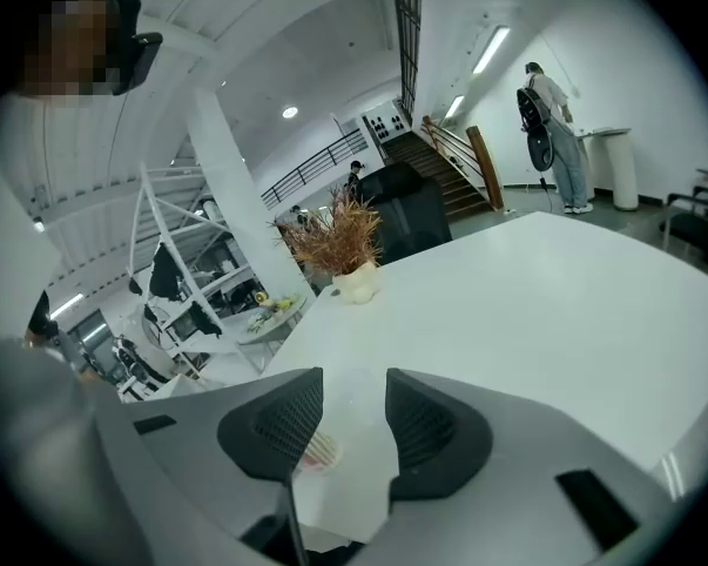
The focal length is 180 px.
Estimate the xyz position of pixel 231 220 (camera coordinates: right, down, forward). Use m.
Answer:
(-0.874, -0.448, 1.090)

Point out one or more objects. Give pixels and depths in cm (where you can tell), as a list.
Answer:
- container (317, 449)
- pot (357, 283): 40.3 cm

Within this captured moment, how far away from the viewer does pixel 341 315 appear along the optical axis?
42.9cm

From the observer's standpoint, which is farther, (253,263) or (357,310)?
(253,263)

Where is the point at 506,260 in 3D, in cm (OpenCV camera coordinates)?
(32.0, -4.8, 30.4)

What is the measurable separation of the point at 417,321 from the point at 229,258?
7.350m

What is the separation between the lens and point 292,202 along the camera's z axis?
6180 millimetres

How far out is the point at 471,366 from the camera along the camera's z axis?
0.575 ft

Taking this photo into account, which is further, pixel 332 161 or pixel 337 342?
pixel 332 161

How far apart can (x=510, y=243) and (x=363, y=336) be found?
41.2 centimetres

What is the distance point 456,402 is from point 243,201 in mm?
1464

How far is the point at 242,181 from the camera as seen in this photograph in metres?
1.087

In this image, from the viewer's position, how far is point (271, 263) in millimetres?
1228

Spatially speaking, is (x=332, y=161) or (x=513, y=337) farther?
(x=332, y=161)

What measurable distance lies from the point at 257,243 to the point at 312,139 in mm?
6156

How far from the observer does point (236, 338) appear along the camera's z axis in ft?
3.286

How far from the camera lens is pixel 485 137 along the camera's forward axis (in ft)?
9.224

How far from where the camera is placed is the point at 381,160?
91.55 inches
